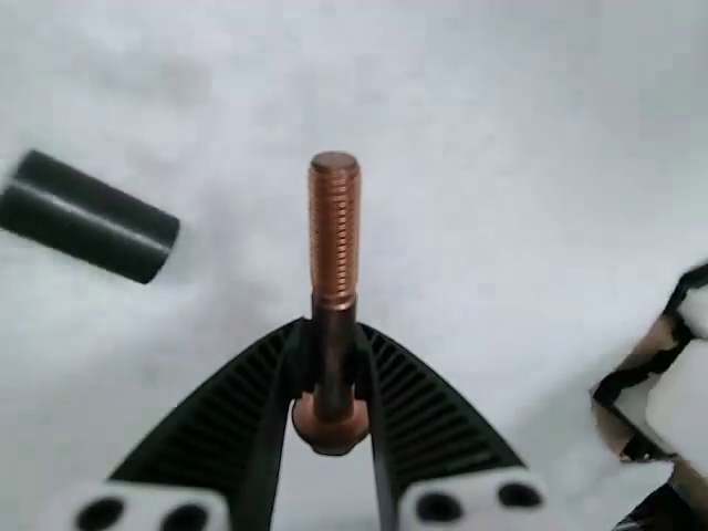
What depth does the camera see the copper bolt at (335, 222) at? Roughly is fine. Maybe 98 millimetres.
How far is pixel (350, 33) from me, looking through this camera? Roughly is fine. 120 millimetres, roughly.
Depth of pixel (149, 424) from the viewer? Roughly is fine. Looks like 160 millimetres.
